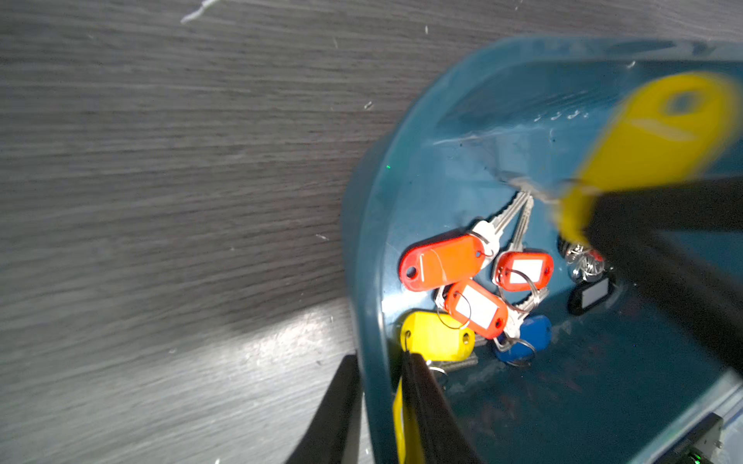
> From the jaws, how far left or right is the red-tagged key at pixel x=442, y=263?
Right 32 mm
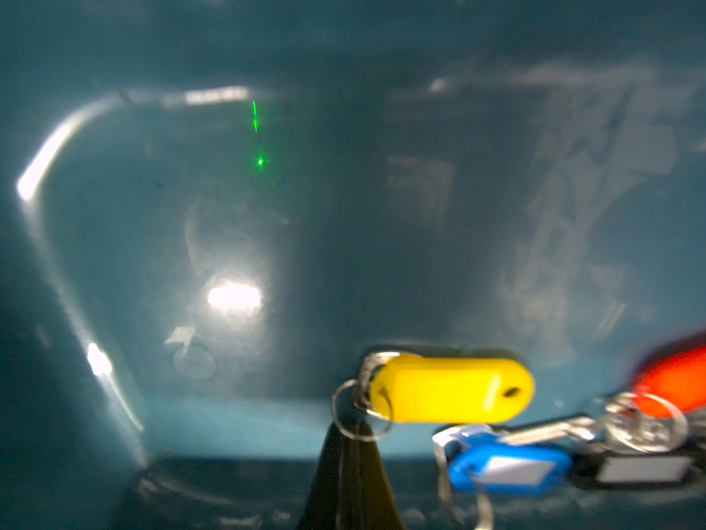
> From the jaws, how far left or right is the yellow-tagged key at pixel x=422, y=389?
Right 18 mm
